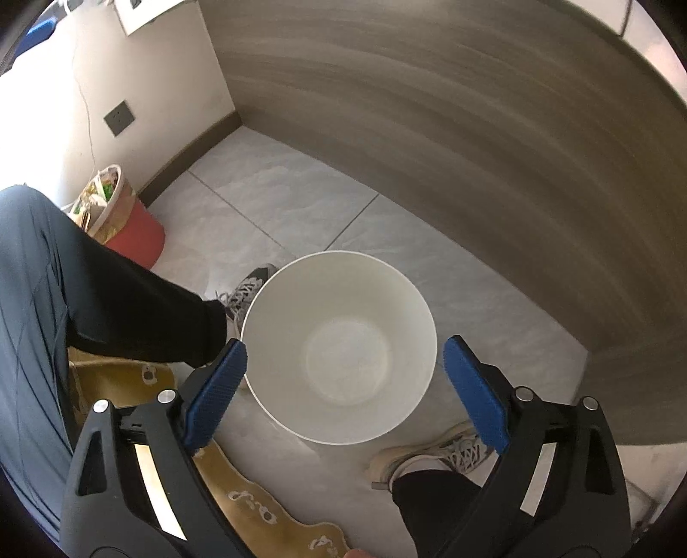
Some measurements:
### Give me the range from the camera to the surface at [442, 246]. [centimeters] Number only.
64.2

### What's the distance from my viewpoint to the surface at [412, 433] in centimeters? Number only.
47.7

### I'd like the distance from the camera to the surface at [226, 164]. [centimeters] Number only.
81.0

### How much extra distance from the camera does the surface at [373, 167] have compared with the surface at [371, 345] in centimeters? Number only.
10.2

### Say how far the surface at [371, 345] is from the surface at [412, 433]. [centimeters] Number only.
21.9

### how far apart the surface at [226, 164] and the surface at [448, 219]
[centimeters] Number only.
73.9

